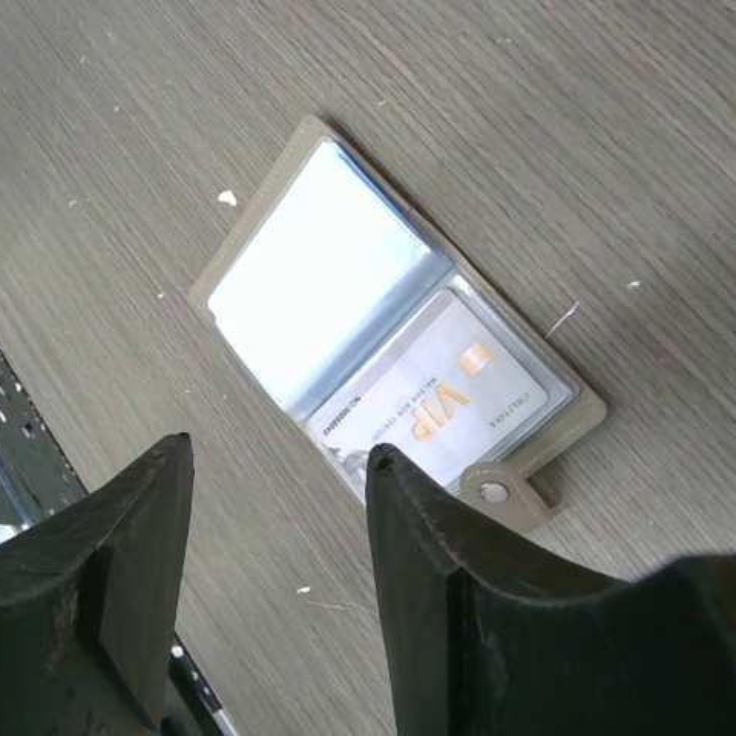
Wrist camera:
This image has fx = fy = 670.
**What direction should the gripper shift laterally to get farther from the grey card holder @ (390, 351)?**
left

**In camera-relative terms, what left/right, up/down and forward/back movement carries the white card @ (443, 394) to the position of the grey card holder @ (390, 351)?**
left by 0.019 m, up by 0.016 m, forward by 0.009 m

